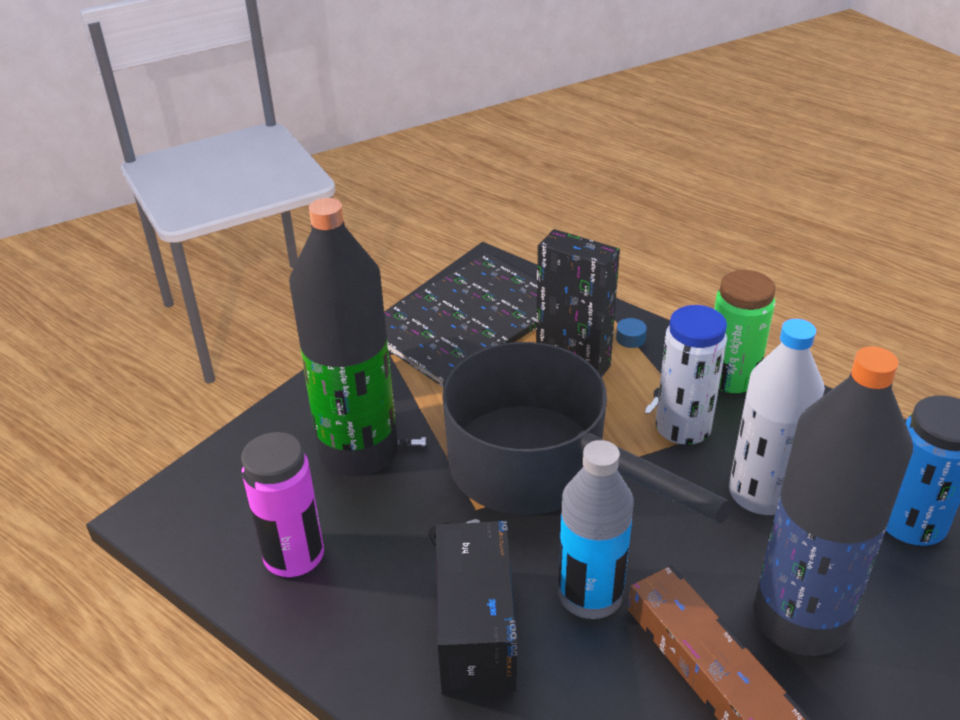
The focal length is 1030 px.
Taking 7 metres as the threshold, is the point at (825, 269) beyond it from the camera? no
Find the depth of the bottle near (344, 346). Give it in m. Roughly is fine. roughly 1.0 metres
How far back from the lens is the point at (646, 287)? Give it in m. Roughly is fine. roughly 2.9 metres
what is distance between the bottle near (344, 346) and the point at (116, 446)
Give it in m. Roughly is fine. roughly 1.7 metres
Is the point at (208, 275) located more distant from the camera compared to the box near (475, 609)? yes
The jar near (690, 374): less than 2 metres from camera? yes
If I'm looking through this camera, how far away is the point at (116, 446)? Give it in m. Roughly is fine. roughly 2.5 metres
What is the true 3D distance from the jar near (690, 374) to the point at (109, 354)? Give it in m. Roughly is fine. roughly 2.1 metres
